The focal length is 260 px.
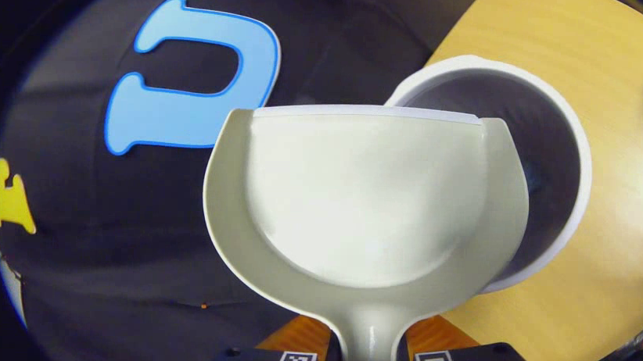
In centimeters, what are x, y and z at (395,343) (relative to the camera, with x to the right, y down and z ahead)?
(2.8, 7.8, 8.1)

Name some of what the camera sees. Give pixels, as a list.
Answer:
- bin [569, 158]

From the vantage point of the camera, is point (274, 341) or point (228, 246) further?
point (228, 246)

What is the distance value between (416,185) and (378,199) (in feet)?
0.076

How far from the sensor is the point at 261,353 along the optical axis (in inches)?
2.69

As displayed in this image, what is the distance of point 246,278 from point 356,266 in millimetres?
62

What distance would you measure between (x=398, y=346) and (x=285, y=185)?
0.116 meters

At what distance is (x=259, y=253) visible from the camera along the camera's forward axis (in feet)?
0.448

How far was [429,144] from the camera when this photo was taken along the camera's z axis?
5.19 inches

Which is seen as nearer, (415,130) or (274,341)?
(274,341)

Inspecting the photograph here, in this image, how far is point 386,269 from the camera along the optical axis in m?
0.130

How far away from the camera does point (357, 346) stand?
0.288 feet

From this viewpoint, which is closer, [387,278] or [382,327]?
[382,327]

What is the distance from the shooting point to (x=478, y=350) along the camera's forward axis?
55mm

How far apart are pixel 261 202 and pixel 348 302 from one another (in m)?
0.084

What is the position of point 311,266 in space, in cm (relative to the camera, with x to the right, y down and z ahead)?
(-0.7, 5.7, 14.0)

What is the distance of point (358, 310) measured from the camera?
0.343 feet

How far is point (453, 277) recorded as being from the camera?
0.110 m
